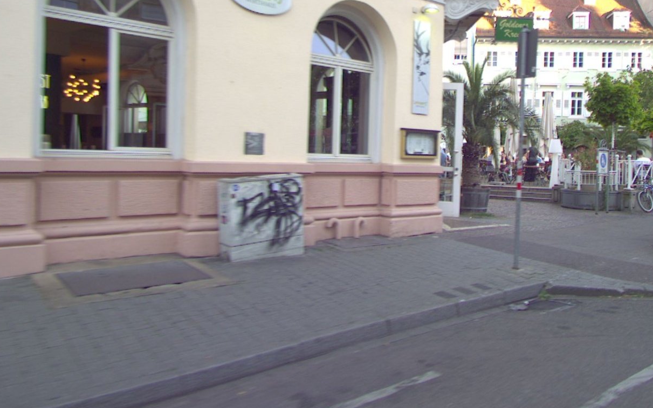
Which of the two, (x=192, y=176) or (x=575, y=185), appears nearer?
(x=192, y=176)

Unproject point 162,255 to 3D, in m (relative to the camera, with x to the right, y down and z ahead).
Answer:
(-2.03, 0.61, 6.93)

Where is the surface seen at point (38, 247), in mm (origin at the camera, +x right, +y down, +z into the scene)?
(-3108, 444, 6087)

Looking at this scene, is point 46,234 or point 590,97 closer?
point 46,234

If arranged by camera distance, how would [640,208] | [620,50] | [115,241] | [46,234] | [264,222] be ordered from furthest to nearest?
1. [620,50]
2. [640,208]
3. [264,222]
4. [115,241]
5. [46,234]

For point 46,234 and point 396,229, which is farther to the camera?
point 396,229

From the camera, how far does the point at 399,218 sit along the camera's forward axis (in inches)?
364

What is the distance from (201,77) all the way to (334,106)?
4095 mm

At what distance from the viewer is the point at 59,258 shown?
21.3 feet

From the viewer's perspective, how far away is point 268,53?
298 inches

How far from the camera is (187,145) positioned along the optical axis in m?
7.27

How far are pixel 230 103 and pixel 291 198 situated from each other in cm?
149

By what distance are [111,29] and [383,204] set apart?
16.4ft

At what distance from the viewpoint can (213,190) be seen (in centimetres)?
727

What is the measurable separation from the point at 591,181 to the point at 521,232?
6927 mm

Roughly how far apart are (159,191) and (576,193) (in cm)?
1246

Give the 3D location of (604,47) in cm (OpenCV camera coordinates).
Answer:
(2308, -1246, 4216)

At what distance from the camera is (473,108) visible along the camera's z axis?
1345 cm

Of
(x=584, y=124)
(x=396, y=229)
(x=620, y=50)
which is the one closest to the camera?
(x=396, y=229)

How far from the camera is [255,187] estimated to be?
7148mm

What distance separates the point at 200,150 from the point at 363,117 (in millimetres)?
3667

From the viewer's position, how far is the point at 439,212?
10.7 meters

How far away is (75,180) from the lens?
657 cm
